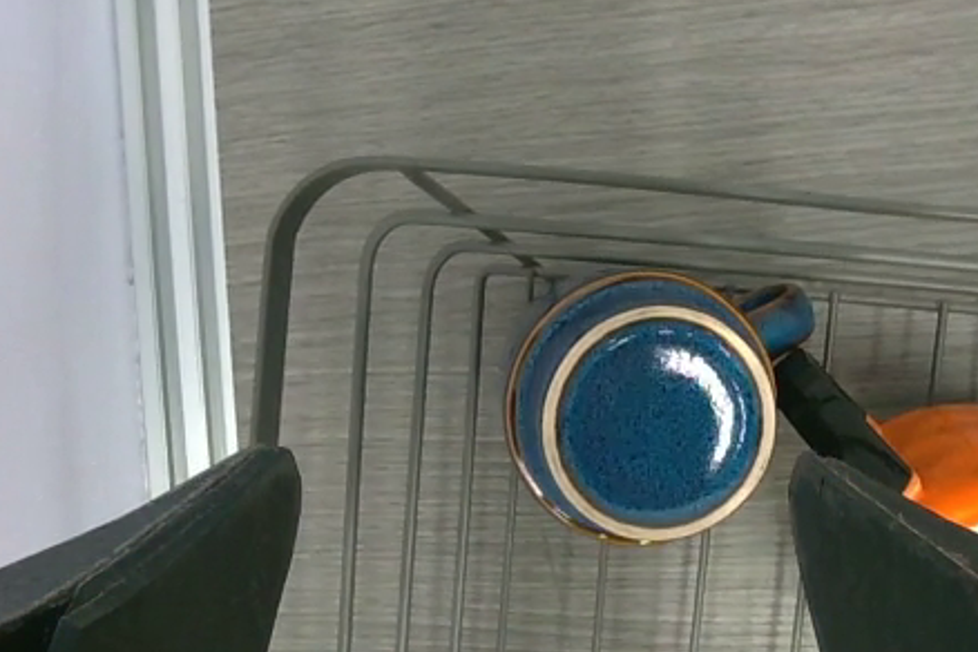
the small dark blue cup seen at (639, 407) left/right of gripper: right
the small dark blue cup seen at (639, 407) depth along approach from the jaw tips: 2.8 centimetres
